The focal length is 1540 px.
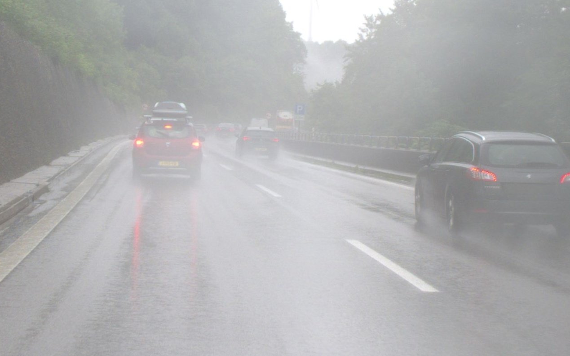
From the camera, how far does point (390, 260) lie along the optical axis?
1708cm

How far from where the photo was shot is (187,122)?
1465 inches

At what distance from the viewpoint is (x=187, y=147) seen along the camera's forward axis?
36.8m

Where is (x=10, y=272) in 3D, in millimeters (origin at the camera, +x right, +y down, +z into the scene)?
(-2669, 915, 14906)

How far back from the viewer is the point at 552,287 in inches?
788

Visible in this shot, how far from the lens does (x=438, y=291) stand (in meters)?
14.0

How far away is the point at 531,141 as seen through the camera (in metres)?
20.1

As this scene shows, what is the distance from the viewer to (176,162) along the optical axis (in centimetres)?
3677

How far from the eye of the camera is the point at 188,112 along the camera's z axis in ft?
121

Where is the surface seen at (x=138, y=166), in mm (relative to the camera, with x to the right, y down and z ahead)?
(-3511, -266, 36665)

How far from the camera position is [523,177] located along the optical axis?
788 inches
